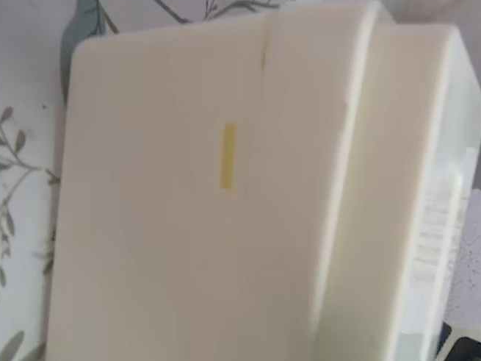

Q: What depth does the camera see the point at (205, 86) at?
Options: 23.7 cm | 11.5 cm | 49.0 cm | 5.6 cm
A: 11.5 cm
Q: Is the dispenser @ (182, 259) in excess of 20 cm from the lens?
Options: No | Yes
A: No
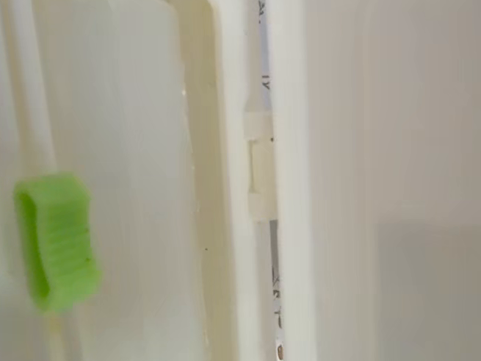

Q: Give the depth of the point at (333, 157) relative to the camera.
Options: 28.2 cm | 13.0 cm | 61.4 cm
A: 13.0 cm
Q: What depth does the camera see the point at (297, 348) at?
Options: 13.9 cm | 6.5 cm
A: 13.9 cm
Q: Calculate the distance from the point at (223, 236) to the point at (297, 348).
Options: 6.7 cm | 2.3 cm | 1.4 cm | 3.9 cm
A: 3.9 cm
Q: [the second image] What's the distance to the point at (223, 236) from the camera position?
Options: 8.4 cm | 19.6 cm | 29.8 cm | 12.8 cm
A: 12.8 cm
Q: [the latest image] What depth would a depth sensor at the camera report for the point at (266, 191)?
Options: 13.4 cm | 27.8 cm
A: 13.4 cm
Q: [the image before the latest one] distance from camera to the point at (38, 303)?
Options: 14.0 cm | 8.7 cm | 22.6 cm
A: 14.0 cm
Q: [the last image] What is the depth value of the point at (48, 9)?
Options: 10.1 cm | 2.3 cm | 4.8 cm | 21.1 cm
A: 10.1 cm
